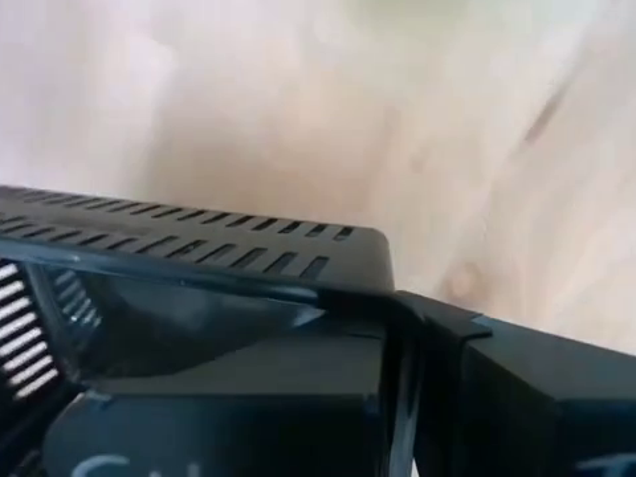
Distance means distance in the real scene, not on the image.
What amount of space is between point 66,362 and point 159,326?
4.8 centimetres

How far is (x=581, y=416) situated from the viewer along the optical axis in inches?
1.32

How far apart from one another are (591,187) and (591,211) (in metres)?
0.011

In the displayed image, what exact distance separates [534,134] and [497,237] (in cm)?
4.6

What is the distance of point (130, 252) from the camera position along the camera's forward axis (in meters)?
0.102

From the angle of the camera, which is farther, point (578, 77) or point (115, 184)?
point (115, 184)

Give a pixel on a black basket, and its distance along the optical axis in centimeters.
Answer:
(157,265), 9.9 centimeters

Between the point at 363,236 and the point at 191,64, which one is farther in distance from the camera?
the point at 191,64

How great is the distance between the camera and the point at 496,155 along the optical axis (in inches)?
6.89

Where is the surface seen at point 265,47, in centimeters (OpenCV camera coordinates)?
(-2.1, -7.7, 17.3)

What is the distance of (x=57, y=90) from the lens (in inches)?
7.43

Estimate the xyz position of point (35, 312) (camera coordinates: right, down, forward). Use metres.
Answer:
(-0.117, 0.030, 0.183)

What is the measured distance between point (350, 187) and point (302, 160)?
0.023 m

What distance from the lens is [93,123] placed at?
7.51 inches

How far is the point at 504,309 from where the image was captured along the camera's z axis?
0.636 ft

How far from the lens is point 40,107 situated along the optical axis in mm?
192

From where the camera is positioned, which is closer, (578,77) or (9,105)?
(578,77)

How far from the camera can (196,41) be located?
0.577ft
